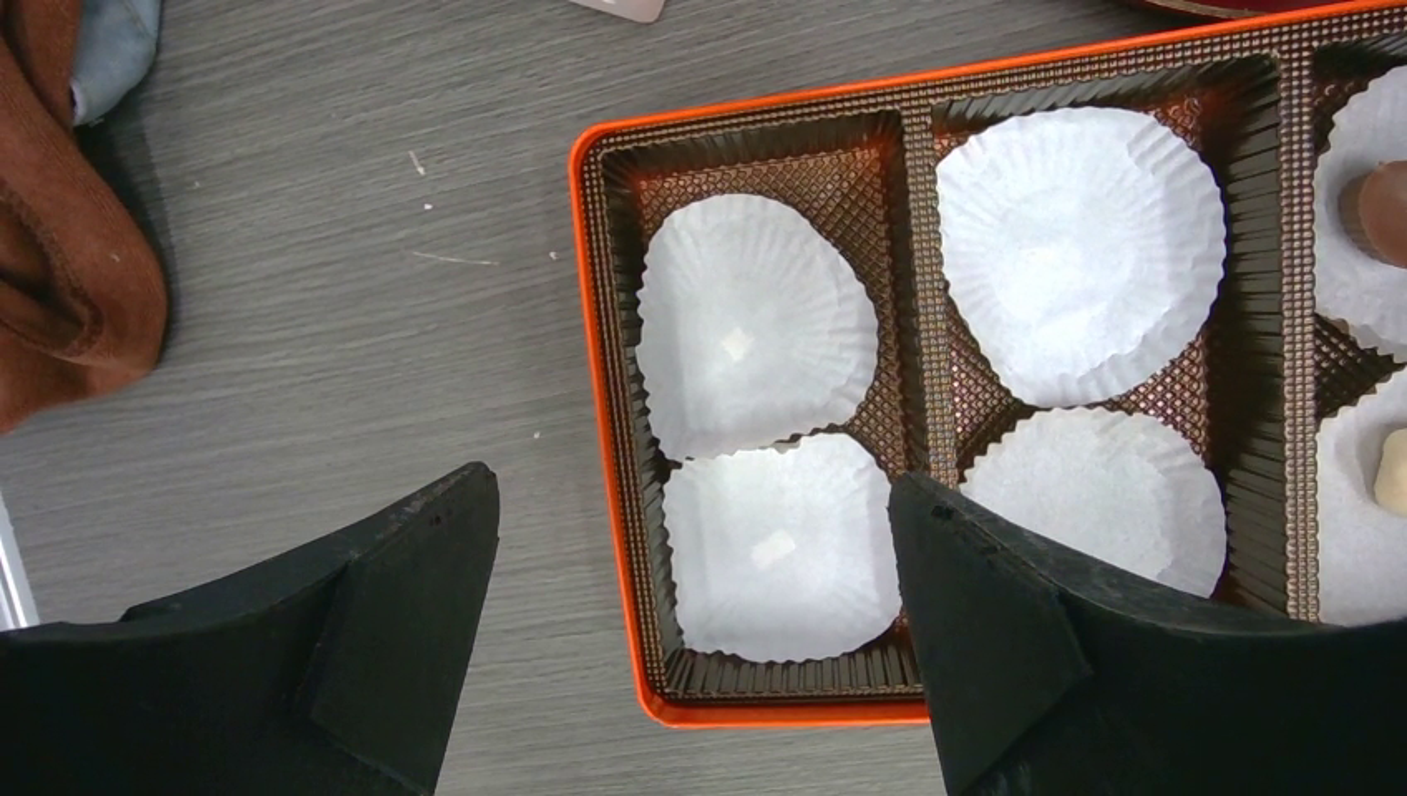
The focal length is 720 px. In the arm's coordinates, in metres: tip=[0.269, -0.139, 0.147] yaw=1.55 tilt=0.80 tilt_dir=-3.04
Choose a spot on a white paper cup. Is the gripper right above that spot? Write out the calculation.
White paper cup: at (759, 327)
Spot straight below the gripper: (738, 424)
Offset right in the picture ≈ 0.008 m
Offset up in the picture ≈ 0.036 m
Picture right, in the arm's axes = (cos(yaw), sin(yaw)) = (cos(1.55), sin(1.55)) = (0.021, 1.000)
Picture up, in the arm's axes = (-sin(yaw), cos(yaw)) = (-1.000, 0.021)
Move = offset right · picture right + offset up · picture up = 0.008 · (0.021, 1.000) + 0.036 · (-1.000, 0.021) = (-0.036, 0.009) m
New position = tip + move = (0.269, -0.139) + (-0.036, 0.009) = (0.233, -0.130) m
Distance to move = √((-0.036)² + 0.009²) = 0.037 m
Lined up (within 0.02 m)? 0.037 ≥ 0.02, so no
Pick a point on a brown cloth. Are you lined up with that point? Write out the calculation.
Brown cloth: at (80, 272)
Spot straight below the gripper: (738, 424)
Offset right in the picture ≈ -0.262 m
Offset up in the picture ≈ 0.060 m
Picture right, in the arm's axes = (cos(yaw), sin(yaw)) = (cos(1.55), sin(1.55)) = (0.021, 1.000)
Picture up, in the arm's axes = (-sin(yaw), cos(yaw)) = (-1.000, 0.021)
Move = offset right · picture right + offset up · picture up = -0.262 · (0.021, 1.000) + 0.060 · (-1.000, 0.021) = (-0.066, -0.261) m
New position = tip + move = (0.269, -0.139) + (-0.066, -0.261) = (0.203, -0.400) m
Distance to move = √((-0.066)² + (-0.261)²) = 0.269 m
Lined up (within 0.02 m)? 0.269 ≥ 0.02, so no
